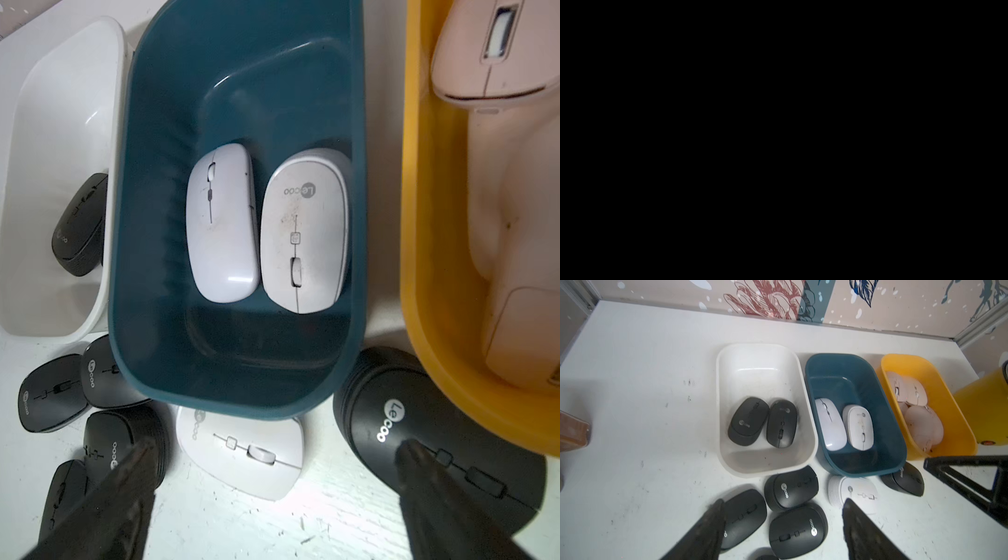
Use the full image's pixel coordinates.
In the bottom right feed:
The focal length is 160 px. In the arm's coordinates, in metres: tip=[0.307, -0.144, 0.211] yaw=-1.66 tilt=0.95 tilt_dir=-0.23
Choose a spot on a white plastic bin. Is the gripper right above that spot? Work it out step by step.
White plastic bin: at (754, 347)
Going straight down, the gripper lands at: (760, 502)
Error right in the image ~ -0.035 m
Error up in the image ~ 0.275 m
Image right, in the arm's axes = (cos(yaw), sin(yaw)) = (cos(-1.66), sin(-1.66)) = (-0.089, -0.996)
Image up, in the arm's axes = (-sin(yaw), cos(yaw)) = (0.996, -0.089)
Move = error right * image right + error up * image up = -0.035 * (-0.089, -0.996) + 0.275 * (0.996, -0.089) = (0.277, 0.010) m
New position = tip + move = (0.307, -0.144) + (0.277, 0.010) = (0.584, -0.134) m
Distance to move = sqrt(0.277**2 + 0.010**2) = 0.277 m
Lined up (within 0.02 m)? 0.277 >= 0.02, so no
